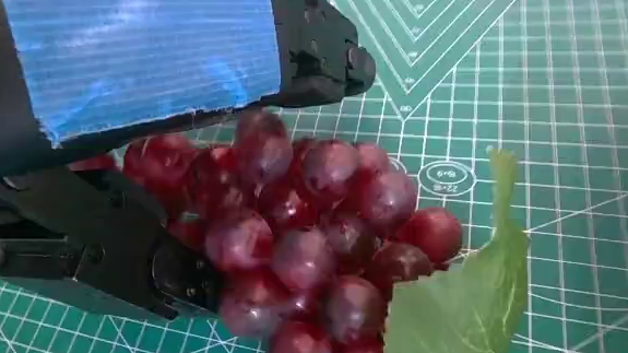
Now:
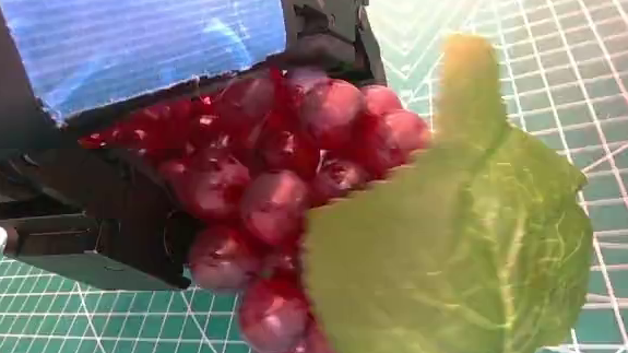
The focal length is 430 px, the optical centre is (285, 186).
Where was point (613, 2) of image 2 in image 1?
[627, 48]
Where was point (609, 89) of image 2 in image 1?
[604, 137]
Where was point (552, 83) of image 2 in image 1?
[557, 118]
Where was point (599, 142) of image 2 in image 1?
[584, 186]
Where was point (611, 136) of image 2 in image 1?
[594, 182]
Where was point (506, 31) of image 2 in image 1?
[528, 50]
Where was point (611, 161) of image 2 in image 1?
[589, 205]
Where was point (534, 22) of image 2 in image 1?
[555, 48]
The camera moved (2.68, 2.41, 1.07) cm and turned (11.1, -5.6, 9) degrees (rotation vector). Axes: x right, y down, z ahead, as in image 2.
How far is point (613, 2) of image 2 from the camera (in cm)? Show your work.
Match in image 1: (627, 48)
Lens distortion: small
Corrected for the turn = (627, 48) rotated by (-11.1, 5.6, -9) degrees = (658, 72)
Parallax in y = 72 - 2 = 70 px
Pixels from centre = 72 - 186 = -114 px
Depth = (focal length * move down - pixels from centre * move ahead) / parallax = (430 * 2.41 - (-114) * 1.07) / 70 = (1036.3 - (-121.98)) / 70 = 1158.28 / 70 = 16.5 cm
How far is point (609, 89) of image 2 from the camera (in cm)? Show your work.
Match in image 1: (604, 137)
Lens distortion: small
Corrected for the turn = (604, 137) rotated by (-11.1, 5.6, -9) degrees = (663, 164)
Parallax in y = 164 - 89 = 75 px
Pixels from centre = 164 - 186 = -22 px
Depth = (focal length * move down - pixels from centre * move ahead) / parallax = (430 * 2.41 - (-22) * 1.07) / 75 = (1036.3 - (-23.54)) / 75 = 1059.84 / 75 = 14.1 cm
